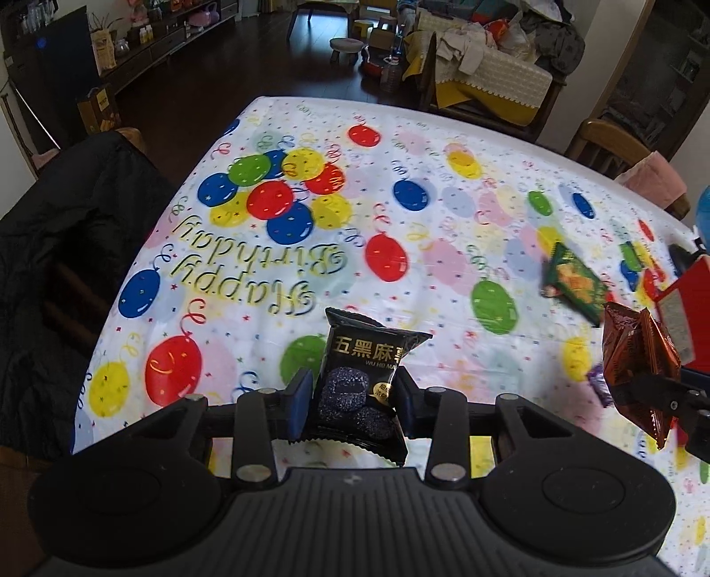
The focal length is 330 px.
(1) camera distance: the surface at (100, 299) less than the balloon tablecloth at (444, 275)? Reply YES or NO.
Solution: NO.
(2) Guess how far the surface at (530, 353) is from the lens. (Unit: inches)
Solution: 9.8 in.
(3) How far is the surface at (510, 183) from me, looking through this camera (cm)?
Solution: 36.9 cm.
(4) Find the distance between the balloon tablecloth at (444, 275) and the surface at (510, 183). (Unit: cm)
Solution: 19.6 cm.
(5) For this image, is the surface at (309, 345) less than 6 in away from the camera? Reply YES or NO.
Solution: NO.
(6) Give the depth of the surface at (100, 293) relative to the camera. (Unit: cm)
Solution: 37.3 cm.
